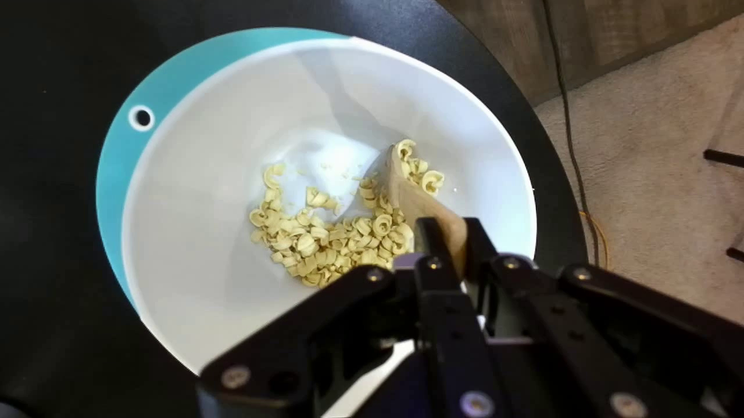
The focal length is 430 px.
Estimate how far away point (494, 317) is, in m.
0.132
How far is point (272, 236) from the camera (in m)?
0.410
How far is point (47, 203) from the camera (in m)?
0.400
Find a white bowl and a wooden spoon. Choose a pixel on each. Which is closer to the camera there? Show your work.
White bowl: at (308, 100), depth ≈ 34.9 cm
Wooden spoon: at (455, 231), depth ≈ 15.5 cm
Compare the depths: 15.5 < 34.9
Closer to the camera: wooden spoon
